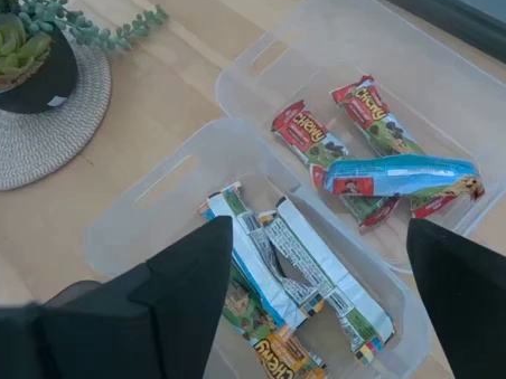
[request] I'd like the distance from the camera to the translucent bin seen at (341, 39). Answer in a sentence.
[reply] The camera sees the translucent bin seen at (341, 39) at a depth of 35.8 cm.
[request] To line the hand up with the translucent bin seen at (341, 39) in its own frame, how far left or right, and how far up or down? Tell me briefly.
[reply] The gripper should go 4.1 cm right and 5.7 cm up.
